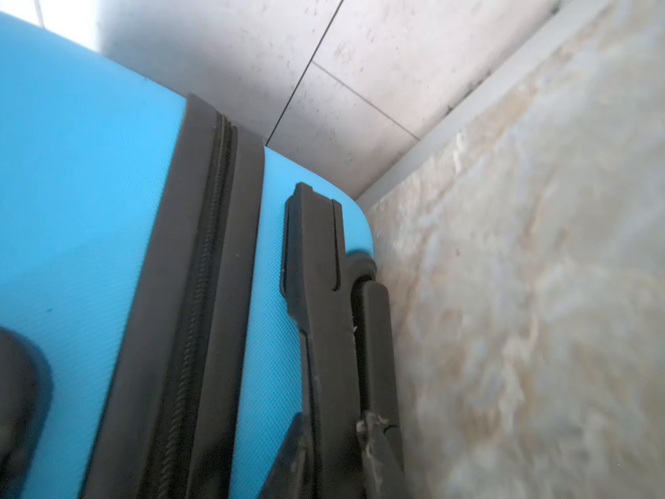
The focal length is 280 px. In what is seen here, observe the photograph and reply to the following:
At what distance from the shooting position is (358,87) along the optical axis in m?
0.165

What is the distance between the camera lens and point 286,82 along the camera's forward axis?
16.0 centimetres

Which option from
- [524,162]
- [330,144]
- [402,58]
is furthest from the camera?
[330,144]

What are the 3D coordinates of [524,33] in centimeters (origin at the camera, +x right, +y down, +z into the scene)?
(9.0, -9.5, 13.9)

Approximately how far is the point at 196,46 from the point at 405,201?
0.133 metres

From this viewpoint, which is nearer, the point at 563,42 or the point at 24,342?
the point at 24,342

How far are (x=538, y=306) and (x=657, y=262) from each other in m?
0.031

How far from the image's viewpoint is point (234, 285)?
0.317 feet

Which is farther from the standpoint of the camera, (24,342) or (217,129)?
(217,129)

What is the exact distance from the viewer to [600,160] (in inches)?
3.88

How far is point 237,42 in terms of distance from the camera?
14.4 cm

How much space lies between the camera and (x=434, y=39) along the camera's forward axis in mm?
147

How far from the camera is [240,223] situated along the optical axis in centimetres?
10.8

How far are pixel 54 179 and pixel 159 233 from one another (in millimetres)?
32

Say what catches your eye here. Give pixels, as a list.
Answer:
- black pull handle (317, 267)

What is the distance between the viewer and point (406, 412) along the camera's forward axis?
0.447ft

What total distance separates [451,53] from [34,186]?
7.09 inches

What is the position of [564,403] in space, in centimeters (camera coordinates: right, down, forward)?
(7.4, 4.6, 8.8)
